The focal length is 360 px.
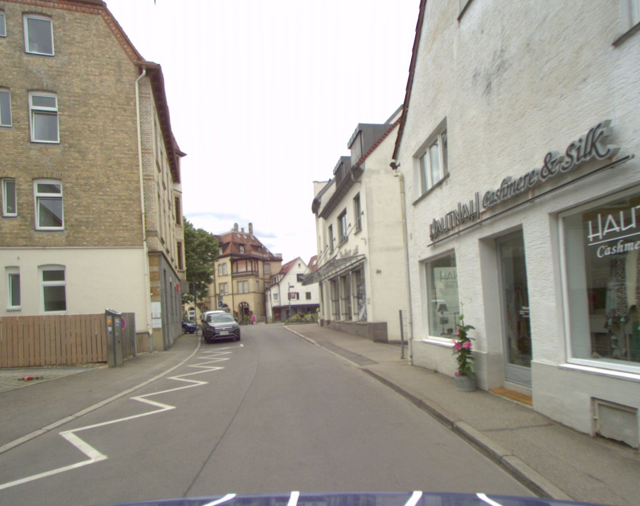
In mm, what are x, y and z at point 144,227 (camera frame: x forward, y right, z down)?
(14583, -7161, -991)

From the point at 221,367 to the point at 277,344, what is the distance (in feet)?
20.2

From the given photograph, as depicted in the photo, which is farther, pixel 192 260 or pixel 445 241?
pixel 192 260

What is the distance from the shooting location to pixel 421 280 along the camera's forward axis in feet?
25.8

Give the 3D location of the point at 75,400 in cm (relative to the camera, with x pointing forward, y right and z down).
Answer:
(658, -491, 291)

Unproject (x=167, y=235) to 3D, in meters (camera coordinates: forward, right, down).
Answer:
(19.65, -8.35, -0.93)

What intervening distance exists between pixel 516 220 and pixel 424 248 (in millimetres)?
2906

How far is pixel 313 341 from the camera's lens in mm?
16358

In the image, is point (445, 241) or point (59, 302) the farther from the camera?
point (59, 302)

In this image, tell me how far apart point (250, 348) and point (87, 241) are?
7784 mm

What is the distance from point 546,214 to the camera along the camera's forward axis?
4.17 meters

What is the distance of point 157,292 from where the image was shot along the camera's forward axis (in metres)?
14.4

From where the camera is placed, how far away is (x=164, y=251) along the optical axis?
1701cm

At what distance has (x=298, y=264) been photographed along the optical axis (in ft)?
192

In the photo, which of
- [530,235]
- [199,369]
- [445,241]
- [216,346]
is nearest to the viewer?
[530,235]

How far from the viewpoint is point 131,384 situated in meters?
8.11

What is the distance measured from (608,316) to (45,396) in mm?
9529

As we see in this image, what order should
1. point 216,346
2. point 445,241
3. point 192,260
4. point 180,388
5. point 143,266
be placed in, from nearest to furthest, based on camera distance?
point 445,241
point 180,388
point 143,266
point 216,346
point 192,260

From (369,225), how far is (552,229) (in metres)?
11.2

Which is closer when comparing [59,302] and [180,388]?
[180,388]

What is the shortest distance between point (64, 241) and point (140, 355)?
5.29m

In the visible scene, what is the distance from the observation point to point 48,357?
9933 mm

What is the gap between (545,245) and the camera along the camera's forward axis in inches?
165
